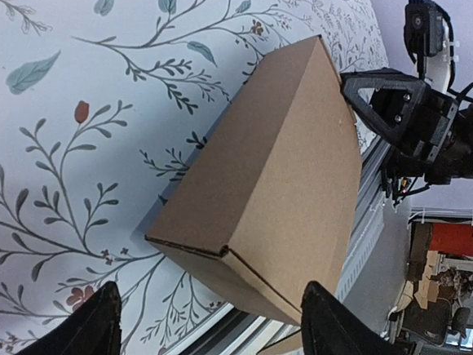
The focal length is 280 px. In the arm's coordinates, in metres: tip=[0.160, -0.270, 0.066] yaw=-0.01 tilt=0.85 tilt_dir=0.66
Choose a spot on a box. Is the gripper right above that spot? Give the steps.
Box: pixel (256, 220)
Spot straight below the gripper: (132, 255)
Error right in the image ≈ 0.021 m
Error up in the image ≈ 0.027 m
Image right, in the arm's axes = (cos(yaw), sin(yaw)) = (cos(-0.01), sin(-0.01)) = (1.000, -0.010)
Image up, in the arm's axes = (-sin(yaw), cos(yaw)) = (0.010, 1.000)
Move = error right * image right + error up * image up = 0.021 * (1.000, -0.010) + 0.027 * (0.010, 1.000) = (0.021, 0.027) m
Goal = tip + move = (0.160, -0.270) + (0.021, 0.027) = (0.181, -0.243) m
Distance to move = sqrt(0.021^2 + 0.027^2) = 0.034 m
Lined up (within 0.02 m)? 0.034 >= 0.02, so no
